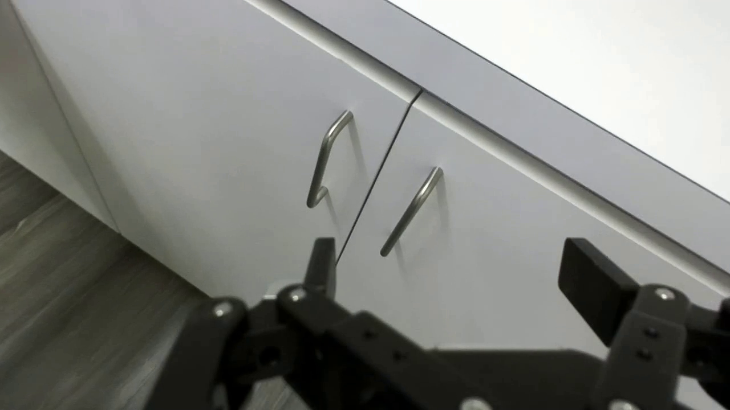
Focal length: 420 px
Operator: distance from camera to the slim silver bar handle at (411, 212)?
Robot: 32.2 centimeters
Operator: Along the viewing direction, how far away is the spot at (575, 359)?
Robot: 9.4 centimeters
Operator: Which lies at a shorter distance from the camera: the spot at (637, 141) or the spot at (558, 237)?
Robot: the spot at (637, 141)
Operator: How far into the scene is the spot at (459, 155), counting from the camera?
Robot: 29.7 centimeters
